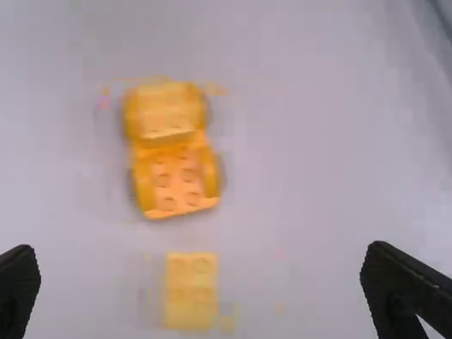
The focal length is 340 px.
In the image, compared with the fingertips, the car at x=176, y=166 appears higher.
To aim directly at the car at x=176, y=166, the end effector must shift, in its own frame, down.
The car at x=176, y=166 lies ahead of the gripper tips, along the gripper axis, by 12 cm.
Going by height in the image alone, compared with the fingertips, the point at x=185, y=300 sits lower.
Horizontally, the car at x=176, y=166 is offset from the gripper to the left.
